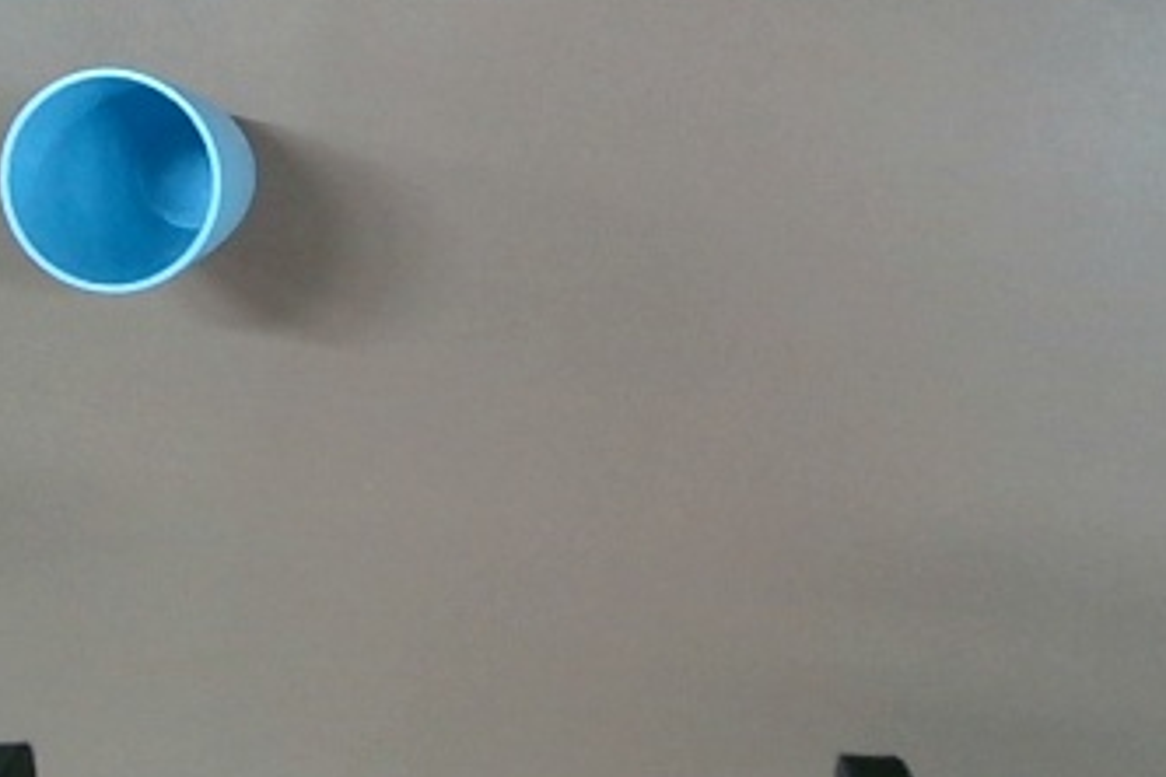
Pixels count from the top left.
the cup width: 0.084 metres
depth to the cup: 0.570 metres
